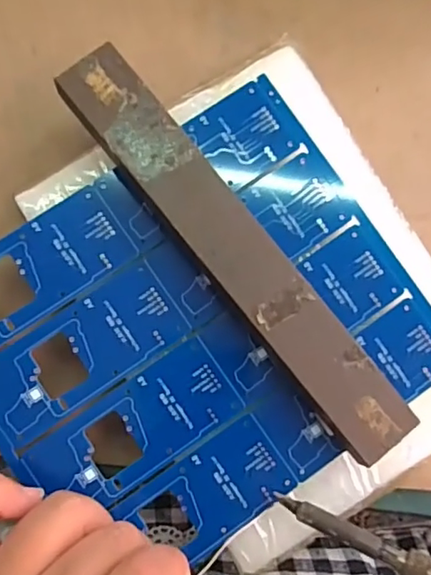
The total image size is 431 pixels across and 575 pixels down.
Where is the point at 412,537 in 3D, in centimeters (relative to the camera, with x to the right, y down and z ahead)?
(10.7, 13.6, 29.1)

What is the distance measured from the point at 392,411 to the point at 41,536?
14.6 cm

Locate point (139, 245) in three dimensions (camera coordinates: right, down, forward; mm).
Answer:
(-34, -18, 249)

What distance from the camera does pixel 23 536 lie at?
188 millimetres

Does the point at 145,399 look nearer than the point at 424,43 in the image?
Yes

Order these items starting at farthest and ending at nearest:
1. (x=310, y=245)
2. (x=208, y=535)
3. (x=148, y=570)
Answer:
1. (x=310, y=245)
2. (x=208, y=535)
3. (x=148, y=570)

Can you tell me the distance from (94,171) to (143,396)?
4.12 inches

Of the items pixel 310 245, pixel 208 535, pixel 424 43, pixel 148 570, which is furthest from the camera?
pixel 424 43

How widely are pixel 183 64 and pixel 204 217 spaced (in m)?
0.10

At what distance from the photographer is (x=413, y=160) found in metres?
0.29

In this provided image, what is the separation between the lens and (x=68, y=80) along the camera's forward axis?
244 millimetres

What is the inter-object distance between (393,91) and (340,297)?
0.392 ft

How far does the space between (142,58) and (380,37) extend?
0.407 feet

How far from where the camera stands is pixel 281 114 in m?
0.27

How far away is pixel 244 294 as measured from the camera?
23.4cm

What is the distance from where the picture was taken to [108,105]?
0.24 metres

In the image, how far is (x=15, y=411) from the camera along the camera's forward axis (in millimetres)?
231

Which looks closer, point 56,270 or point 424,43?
point 56,270

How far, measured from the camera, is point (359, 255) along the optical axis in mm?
258

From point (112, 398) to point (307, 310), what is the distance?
0.301 feet

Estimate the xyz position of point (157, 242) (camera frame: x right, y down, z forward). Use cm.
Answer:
(-2.6, -1.9, 25.1)

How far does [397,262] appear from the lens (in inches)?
10.18
